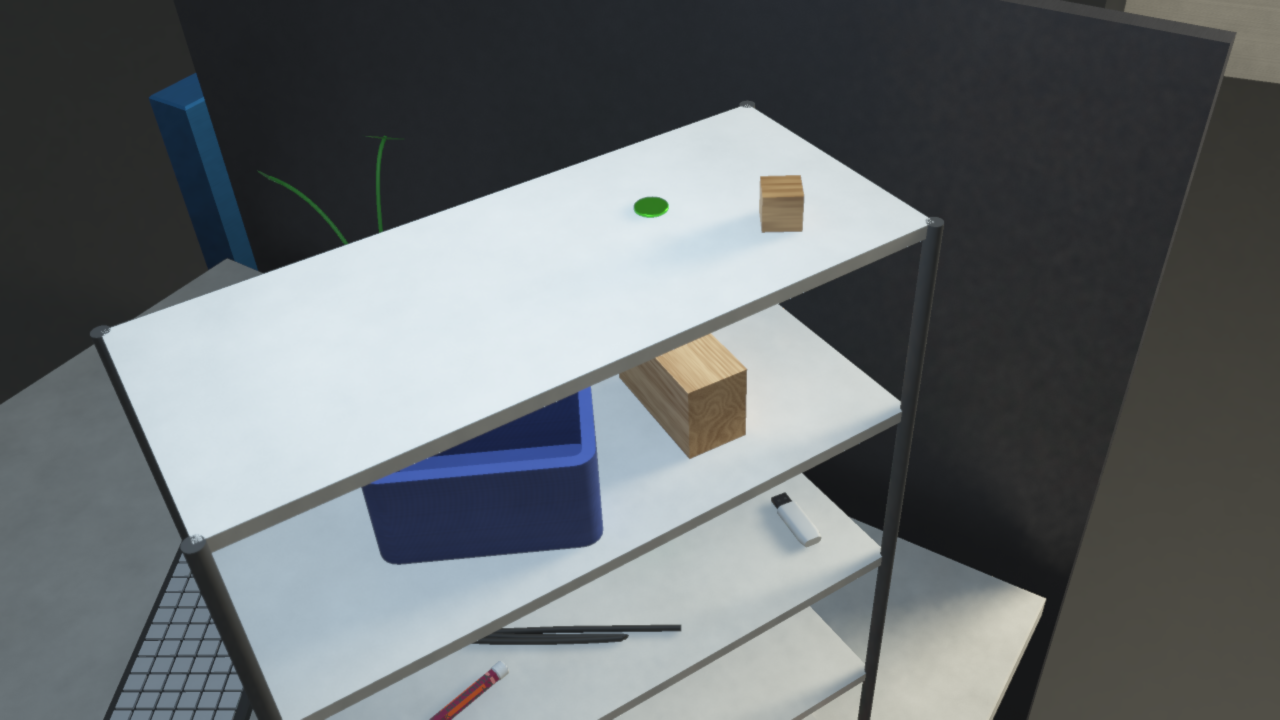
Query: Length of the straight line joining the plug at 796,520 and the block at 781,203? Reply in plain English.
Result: From the plug at 796,520 to the block at 781,203 it is 285 mm.
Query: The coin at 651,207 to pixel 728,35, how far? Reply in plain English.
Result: Between the coin at 651,207 and pixel 728,35, the distance is 419 mm.
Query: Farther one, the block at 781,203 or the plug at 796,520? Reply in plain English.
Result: When the block at 781,203 and the plug at 796,520 are compared by camera distance, the farther is the plug.
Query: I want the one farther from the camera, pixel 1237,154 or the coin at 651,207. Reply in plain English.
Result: Comparing pixel 1237,154 with the coin at 651,207, the object at greater depth is pixel 1237,154.
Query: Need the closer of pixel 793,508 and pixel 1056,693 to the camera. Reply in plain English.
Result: Between pixel 793,508 and pixel 1056,693, the lens is nearest to pixel 793,508.
